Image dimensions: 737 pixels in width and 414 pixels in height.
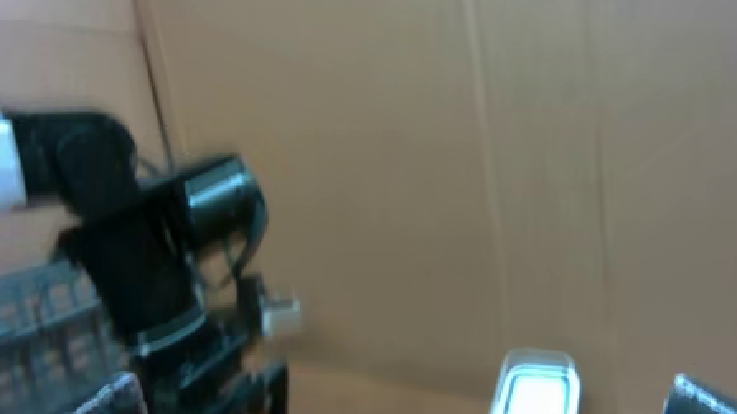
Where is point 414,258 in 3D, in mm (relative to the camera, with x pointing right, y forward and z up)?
(70, 791, -76)

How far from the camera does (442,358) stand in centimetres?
80.9

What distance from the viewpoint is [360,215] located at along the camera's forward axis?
83.3 cm

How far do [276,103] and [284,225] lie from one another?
208mm

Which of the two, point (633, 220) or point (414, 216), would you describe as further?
point (414, 216)

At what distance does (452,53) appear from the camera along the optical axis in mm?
675

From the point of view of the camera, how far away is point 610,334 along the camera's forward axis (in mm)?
644

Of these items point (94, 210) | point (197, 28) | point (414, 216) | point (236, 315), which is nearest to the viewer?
point (94, 210)

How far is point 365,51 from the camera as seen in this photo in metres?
0.751

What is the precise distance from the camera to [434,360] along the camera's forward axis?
2.685ft

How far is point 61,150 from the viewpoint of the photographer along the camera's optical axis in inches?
12.91

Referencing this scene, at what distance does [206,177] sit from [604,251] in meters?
0.467

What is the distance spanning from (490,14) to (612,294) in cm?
37.0

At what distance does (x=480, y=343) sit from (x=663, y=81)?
16.61 inches

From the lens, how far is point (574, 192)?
0.629 m

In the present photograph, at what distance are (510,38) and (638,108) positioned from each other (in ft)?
0.551

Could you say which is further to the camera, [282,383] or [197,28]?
[197,28]

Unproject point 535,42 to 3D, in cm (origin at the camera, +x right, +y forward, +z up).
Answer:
(19.5, 61.1, 19.2)

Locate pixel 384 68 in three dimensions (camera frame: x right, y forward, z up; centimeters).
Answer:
(2.4, 74.0, 19.1)

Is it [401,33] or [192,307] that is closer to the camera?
[192,307]

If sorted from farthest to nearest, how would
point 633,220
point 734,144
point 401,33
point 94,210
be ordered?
1. point 401,33
2. point 633,220
3. point 734,144
4. point 94,210

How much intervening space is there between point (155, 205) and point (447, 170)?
1.416 ft

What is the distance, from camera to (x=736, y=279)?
21.59 inches
